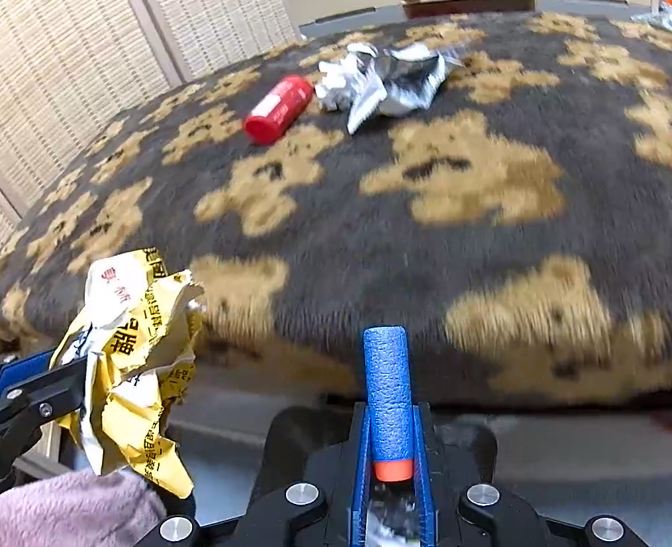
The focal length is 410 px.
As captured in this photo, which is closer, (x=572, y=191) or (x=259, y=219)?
(x=572, y=191)

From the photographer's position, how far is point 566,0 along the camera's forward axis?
3.496 ft

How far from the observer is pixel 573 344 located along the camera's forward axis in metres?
0.153

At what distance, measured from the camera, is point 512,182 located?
210 mm

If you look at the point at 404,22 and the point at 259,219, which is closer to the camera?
the point at 259,219

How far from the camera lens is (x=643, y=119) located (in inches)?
8.63

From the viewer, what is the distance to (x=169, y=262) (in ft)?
0.872

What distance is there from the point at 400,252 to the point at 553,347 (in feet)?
0.284

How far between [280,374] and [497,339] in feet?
0.463

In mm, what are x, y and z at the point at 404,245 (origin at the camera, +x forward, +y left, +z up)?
(202, -34, 14)

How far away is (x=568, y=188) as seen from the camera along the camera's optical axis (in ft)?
0.633

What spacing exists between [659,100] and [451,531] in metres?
0.352

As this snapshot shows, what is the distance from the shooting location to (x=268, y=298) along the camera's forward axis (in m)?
0.210

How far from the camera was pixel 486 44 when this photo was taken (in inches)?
14.98

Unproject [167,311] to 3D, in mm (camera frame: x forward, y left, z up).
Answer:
(145, 64, -13)

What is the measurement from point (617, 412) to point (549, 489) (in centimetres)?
20.9

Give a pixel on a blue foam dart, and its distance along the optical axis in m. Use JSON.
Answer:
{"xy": [386, 399], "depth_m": 0.107}

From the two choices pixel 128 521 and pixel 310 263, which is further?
pixel 128 521
